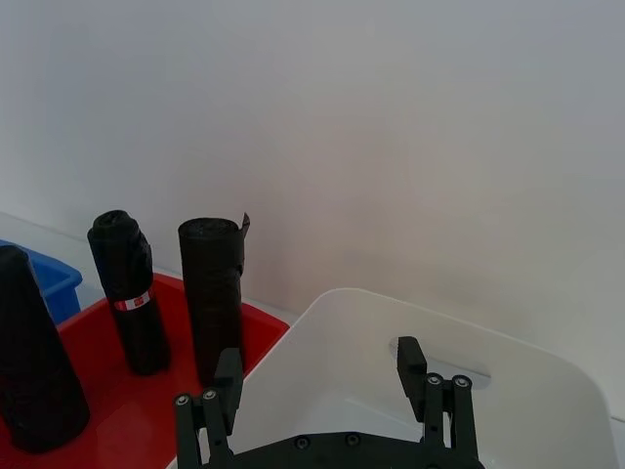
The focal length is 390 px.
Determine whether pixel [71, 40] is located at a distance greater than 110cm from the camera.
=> no
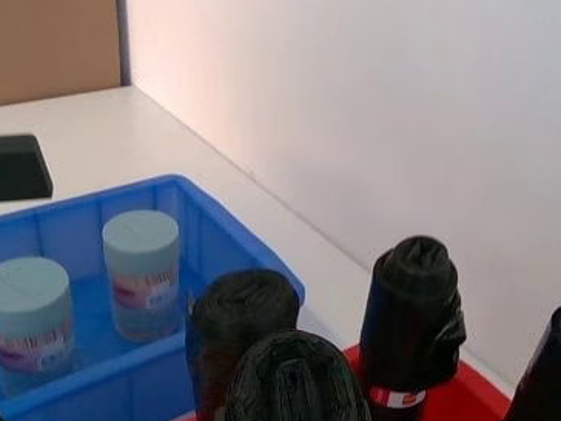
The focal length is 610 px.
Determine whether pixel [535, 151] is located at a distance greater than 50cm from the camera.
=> no
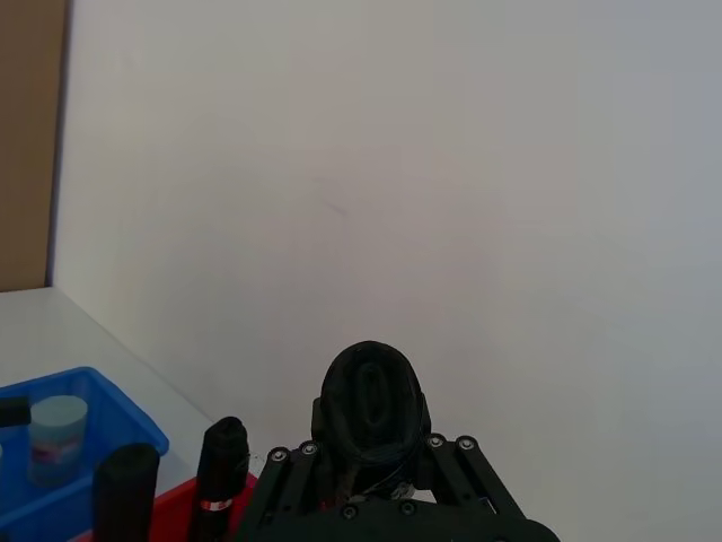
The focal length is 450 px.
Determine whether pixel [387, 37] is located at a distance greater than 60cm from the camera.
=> no
